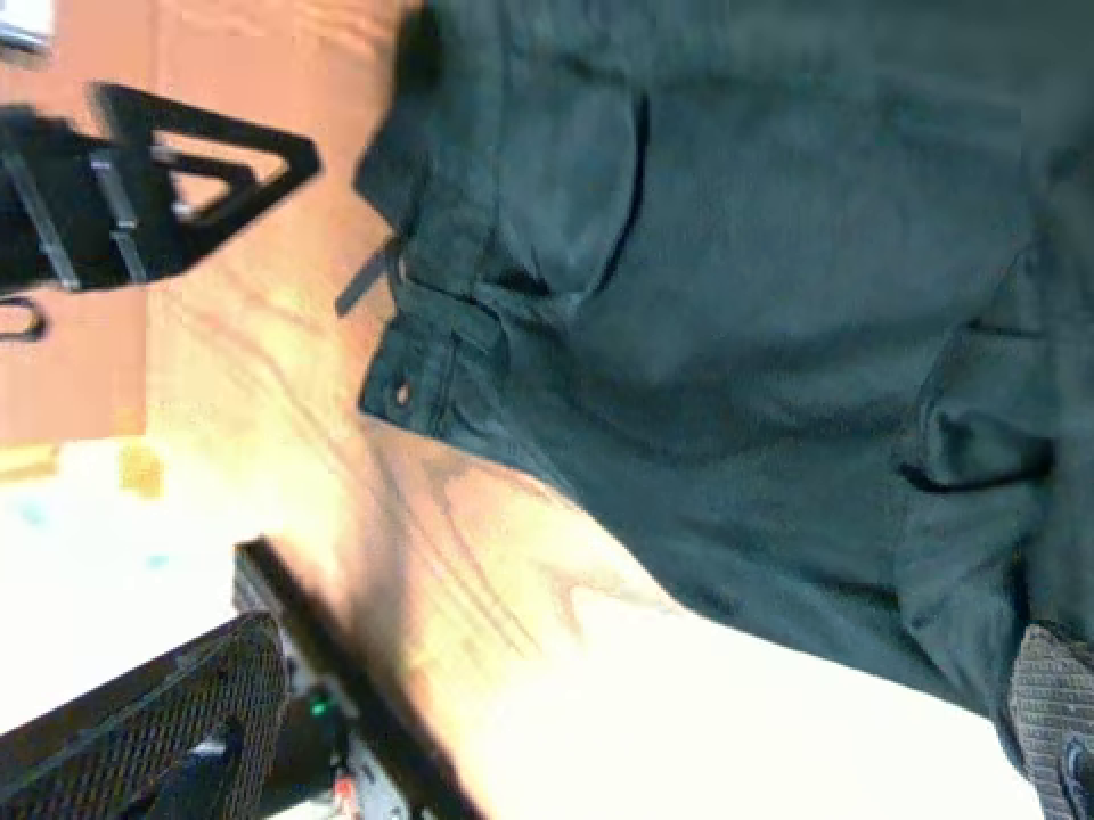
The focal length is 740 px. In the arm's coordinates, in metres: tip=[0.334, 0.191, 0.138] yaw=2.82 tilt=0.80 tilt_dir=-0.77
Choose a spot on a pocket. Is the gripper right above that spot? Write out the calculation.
Pocket: at (532, 206)
Where the gripper would land: (976, 512)
Error right in the picture: about -0.192 m
Error up in the picture: about 0.094 m
Picture right, in the arm's axes = (cos(yaw), sin(yaw)) = (cos(2.82), sin(2.82)) = (-0.949, 0.316)
Picture up, in the arm's axes = (-sin(yaw), cos(yaw)) = (-0.316, -0.949)
Move = error right * picture right + error up * picture up = -0.192 * (-0.949, 0.316) + 0.094 * (-0.316, -0.949) = (0.153, -0.150) m
Target = tip + move = (0.334, 0.191) + (0.153, -0.150) = (0.487, 0.041) m
Length of the move = sqrt(0.153^2 + (-0.150)^2) = 0.214 m
Lined up (within 0.02 m)? 0.214 >= 0.02, so no
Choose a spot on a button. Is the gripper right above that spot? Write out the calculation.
Button: at (399, 392)
Where the gripper would land: (976, 512)
Error right in the picture: about -0.256 m
Error up in the picture: about 0.013 m
Picture right, in the arm's axes = (cos(yaw), sin(yaw)) = (cos(2.82), sin(2.82)) = (-0.949, 0.316)
Picture up, in the arm's axes = (-sin(yaw), cos(yaw)) = (-0.316, -0.949)
Move = error right * picture right + error up * picture up = -0.256 * (-0.949, 0.316) + 0.013 * (-0.316, -0.949) = (0.239, -0.093) m
Target = tip + move = (0.334, 0.191) + (0.239, -0.093) = (0.573, 0.098) m
Length of the move = sqrt(0.239^2 + (-0.093)^2) = 0.256 m
Lined up (within 0.02 m)? 0.256 >= 0.02, so no
